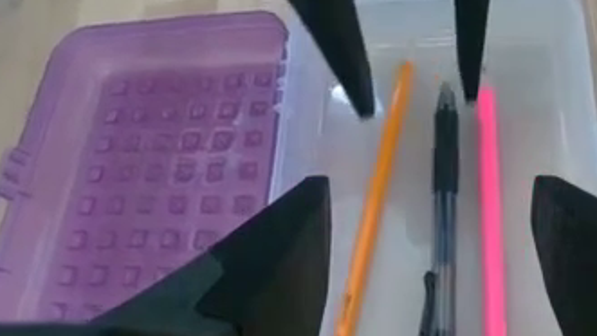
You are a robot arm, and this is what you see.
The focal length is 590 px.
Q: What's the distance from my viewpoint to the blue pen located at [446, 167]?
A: I'd say 0.257 m.
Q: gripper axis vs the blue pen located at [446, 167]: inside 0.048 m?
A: Nope.
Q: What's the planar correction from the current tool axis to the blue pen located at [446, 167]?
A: Shift 0.018 m to the right and 0.059 m down.
